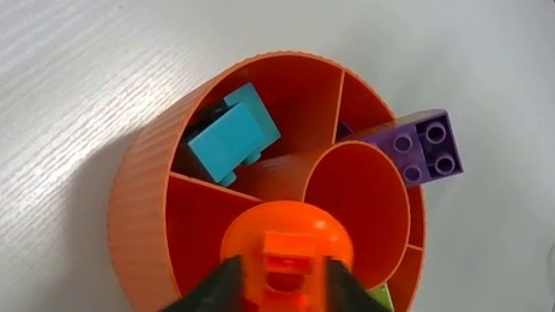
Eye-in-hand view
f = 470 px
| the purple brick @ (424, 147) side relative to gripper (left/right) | right |
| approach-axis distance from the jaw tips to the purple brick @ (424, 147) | 3.6 inches |
